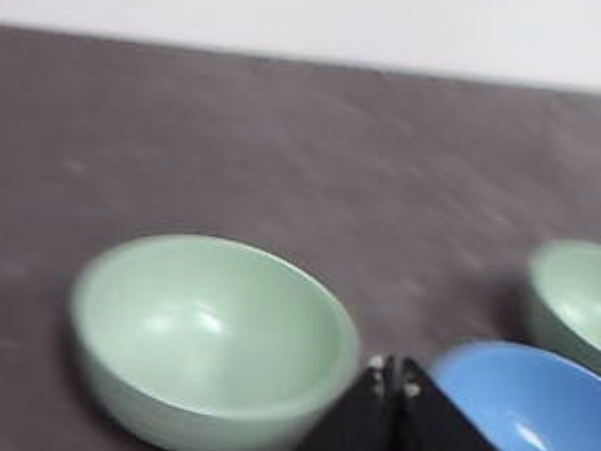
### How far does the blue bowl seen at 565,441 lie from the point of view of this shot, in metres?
0.519 m

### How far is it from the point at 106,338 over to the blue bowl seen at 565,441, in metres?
0.261 m

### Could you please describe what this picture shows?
The picture shows two pale green bowls and a blue bowl on a dark grayish-brown surface, with the dark tips of a gripper at the bottom edge and a white area at the top.

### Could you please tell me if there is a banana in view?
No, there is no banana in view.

